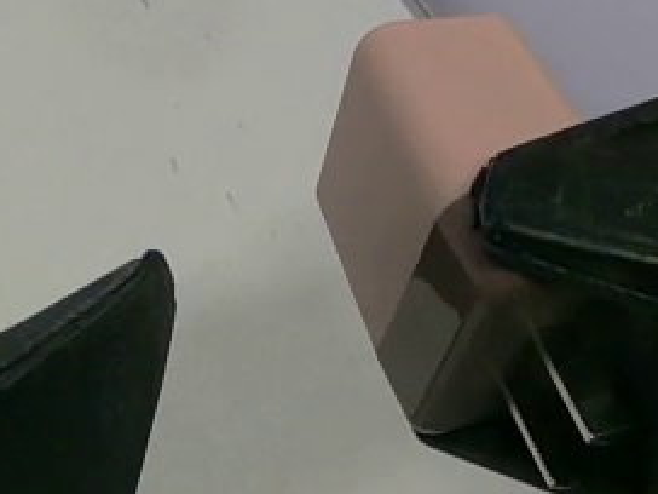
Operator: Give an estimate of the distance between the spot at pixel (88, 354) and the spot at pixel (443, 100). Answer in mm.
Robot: 54
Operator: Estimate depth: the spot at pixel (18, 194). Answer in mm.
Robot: 472
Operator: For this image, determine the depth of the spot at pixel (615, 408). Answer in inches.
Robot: 5.2
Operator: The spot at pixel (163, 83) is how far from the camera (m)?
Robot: 0.568
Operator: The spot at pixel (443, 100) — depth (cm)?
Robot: 11.8
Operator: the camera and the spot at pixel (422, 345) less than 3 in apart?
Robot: no
